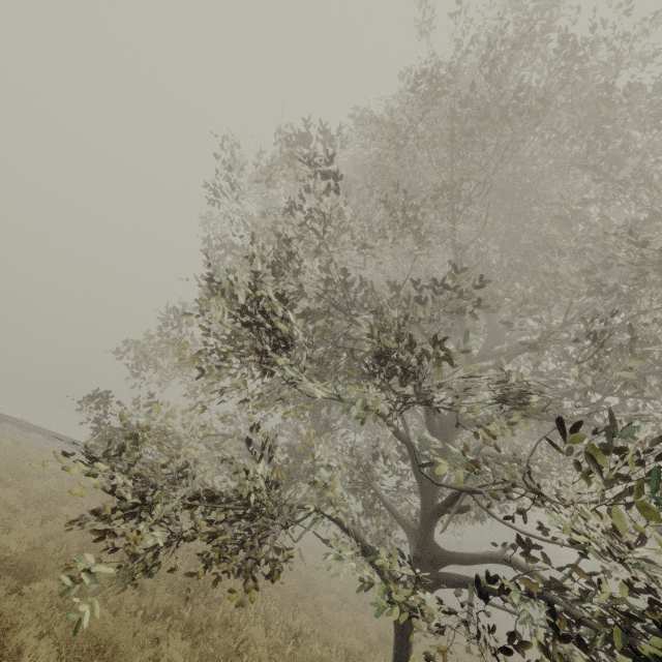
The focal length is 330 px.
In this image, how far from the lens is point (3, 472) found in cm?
924

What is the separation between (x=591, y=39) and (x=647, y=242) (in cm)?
471

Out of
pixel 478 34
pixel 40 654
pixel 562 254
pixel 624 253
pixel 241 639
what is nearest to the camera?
pixel 40 654

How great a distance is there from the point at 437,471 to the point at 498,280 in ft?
23.1

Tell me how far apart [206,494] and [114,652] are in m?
2.17

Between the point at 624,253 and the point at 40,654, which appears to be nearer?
the point at 40,654

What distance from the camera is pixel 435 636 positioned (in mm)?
4770

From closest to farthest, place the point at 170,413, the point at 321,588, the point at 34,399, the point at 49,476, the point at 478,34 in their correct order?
the point at 170,413
the point at 478,34
the point at 49,476
the point at 321,588
the point at 34,399

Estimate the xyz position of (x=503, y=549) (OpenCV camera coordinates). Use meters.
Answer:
(3.10, 3.94, 5.96)

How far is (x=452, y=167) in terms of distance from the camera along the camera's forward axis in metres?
7.22

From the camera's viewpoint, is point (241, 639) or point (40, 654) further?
point (241, 639)

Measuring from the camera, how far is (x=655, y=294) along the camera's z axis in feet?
20.3

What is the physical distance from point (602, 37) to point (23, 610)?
12.6 meters

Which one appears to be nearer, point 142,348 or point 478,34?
point 478,34

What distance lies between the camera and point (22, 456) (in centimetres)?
1181

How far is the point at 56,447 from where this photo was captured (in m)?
16.0

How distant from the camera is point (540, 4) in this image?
254 inches

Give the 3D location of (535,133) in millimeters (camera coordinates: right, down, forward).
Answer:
(4745, -4576, 7688)

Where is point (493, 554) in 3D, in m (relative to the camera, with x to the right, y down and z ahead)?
(2.91, 4.00, 5.92)

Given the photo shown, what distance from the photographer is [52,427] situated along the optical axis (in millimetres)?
33344

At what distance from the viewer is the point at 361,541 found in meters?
6.02

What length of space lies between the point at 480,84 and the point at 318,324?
8.33 metres
